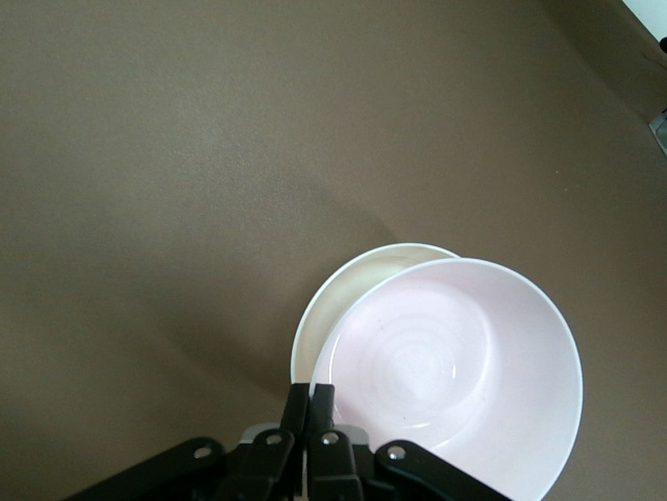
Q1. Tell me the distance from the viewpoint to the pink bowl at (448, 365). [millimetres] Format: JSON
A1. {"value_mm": 204}

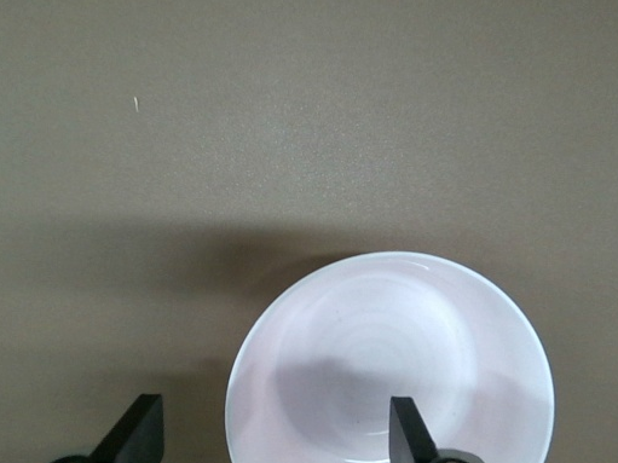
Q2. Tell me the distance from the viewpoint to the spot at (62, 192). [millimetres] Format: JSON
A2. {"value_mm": 200}

